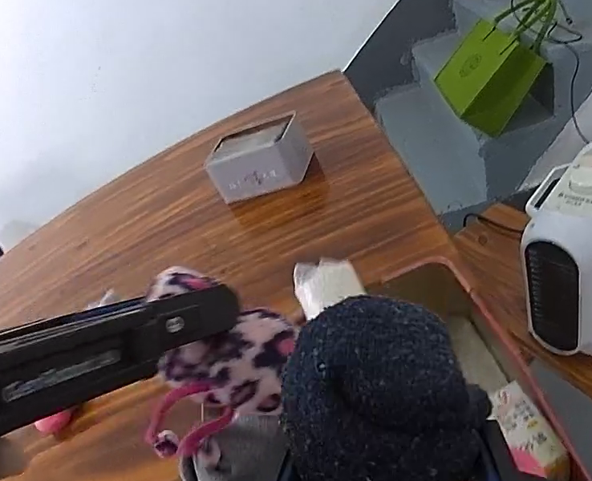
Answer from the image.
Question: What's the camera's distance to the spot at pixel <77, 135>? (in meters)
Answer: About 2.094 m

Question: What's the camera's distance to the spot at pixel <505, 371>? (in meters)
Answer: About 0.260 m

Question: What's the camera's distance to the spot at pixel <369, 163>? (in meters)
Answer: About 0.539 m

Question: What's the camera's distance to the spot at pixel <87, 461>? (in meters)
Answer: About 0.381 m

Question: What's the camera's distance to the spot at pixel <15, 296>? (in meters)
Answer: About 0.752 m

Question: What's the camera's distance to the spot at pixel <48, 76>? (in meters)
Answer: About 1.912 m

